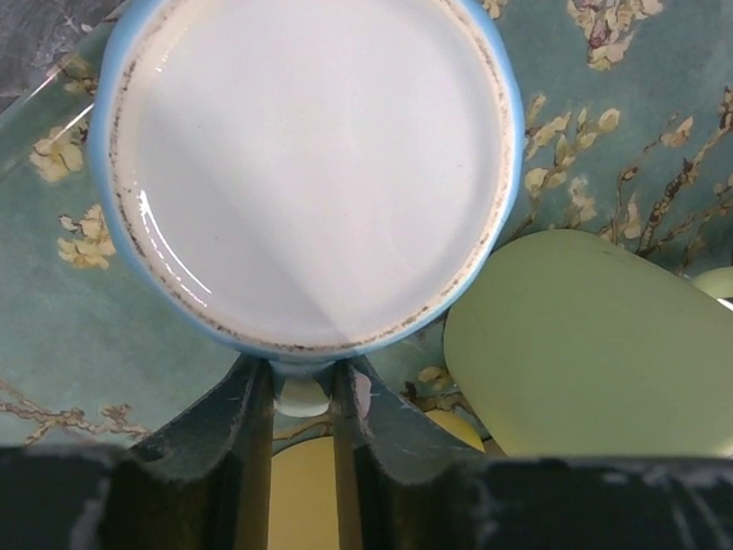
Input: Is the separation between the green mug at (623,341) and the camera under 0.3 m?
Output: yes
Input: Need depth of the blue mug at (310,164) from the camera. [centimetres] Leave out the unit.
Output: 9.4
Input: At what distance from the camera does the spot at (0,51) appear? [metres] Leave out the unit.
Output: 0.153
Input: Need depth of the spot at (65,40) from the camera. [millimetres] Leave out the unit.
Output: 157
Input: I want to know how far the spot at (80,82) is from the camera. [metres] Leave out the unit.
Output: 0.154
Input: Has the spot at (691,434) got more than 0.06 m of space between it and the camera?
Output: yes
